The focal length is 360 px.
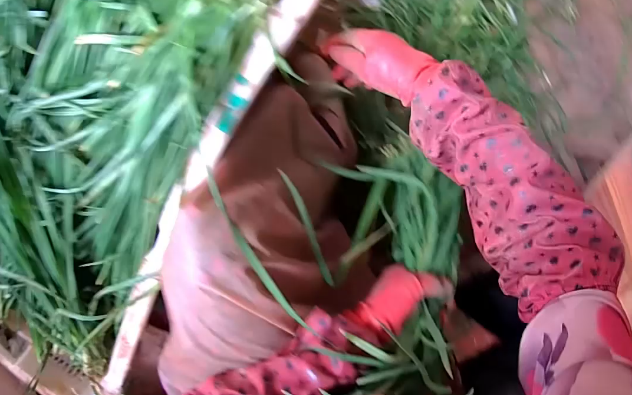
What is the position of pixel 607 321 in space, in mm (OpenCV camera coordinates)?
(207, 84, 184)

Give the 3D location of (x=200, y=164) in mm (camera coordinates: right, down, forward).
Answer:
(-108, -32, 326)

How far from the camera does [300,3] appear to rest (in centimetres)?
30.6

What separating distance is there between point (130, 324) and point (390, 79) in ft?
1.26

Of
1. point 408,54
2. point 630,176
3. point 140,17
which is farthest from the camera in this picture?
point 630,176

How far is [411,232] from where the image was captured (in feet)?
1.43

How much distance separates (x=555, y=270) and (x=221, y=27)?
34.0 cm

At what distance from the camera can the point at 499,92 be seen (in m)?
0.69

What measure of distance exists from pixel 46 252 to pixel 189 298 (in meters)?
0.22

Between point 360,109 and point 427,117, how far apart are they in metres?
0.35

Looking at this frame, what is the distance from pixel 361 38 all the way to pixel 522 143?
0.20 metres

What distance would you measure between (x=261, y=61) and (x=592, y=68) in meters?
0.89

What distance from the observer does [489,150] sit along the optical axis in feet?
0.95

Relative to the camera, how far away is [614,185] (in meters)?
0.45

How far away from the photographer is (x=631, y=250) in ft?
1.56

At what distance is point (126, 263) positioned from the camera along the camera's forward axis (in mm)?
377

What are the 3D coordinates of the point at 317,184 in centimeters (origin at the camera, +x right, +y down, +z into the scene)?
(0.2, -1.7, 47.3)

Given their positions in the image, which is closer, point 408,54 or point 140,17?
point 140,17

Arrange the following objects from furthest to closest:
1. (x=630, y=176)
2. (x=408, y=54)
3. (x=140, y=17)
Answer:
(x=630, y=176) → (x=408, y=54) → (x=140, y=17)

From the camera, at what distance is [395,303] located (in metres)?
0.36

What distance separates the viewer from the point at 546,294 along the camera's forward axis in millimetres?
240

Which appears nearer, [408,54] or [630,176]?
[408,54]
